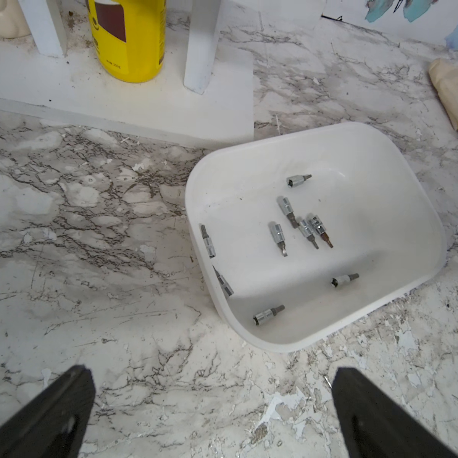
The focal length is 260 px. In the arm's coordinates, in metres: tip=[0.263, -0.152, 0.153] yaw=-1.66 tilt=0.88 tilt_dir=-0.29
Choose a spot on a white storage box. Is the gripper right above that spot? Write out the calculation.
White storage box: pixel (396, 166)
Going straight down, the gripper lands at: (173, 359)
Gap right in the image ~ 0.229 m
Gap up in the image ~ 0.180 m
Image right, in the arm's axes = (cos(yaw), sin(yaw)) = (cos(-1.66), sin(-1.66)) = (-0.089, -0.996)
Image up, in the arm's axes = (-sin(yaw), cos(yaw)) = (0.996, -0.089)
Move = gap right * image right + gap up * image up = 0.229 * (-0.089, -0.996) + 0.180 * (0.996, -0.089) = (0.159, -0.244) m
New position = tip + move = (0.263, -0.152) + (0.159, -0.244) = (0.422, -0.396) m
Length of the move = sqrt(0.159**2 + (-0.244)**2) = 0.291 m
Lined up (within 0.02 m)? 0.291 >= 0.02, so no
